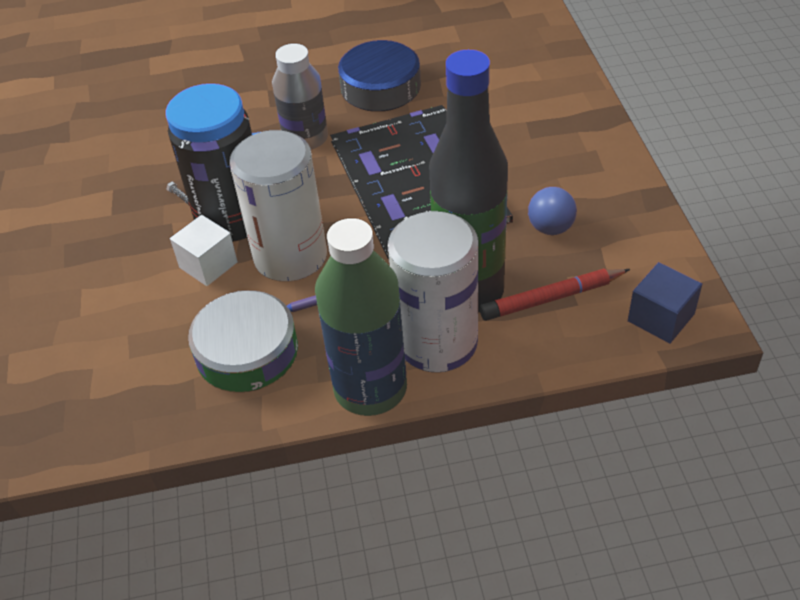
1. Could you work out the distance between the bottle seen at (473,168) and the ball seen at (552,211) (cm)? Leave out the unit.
15.9
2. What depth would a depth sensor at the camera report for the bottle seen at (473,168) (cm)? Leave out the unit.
71.6
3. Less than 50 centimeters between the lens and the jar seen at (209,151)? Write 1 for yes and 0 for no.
0
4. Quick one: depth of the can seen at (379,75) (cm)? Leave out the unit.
99.9
